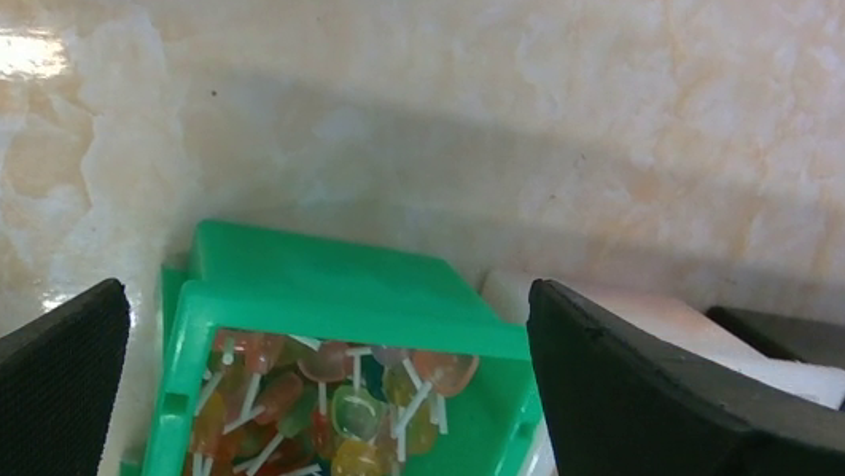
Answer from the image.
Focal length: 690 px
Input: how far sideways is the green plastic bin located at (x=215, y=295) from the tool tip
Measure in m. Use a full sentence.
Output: Centering the tool tip on the green plastic bin located at (x=215, y=295) calls for a sideways translation of 0.03 meters left.
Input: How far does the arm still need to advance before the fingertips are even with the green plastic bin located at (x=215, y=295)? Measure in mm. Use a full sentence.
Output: Counting only the direction the gripper points, the green plastic bin located at (x=215, y=295) is ahead of the jaw tips by 17 millimeters.
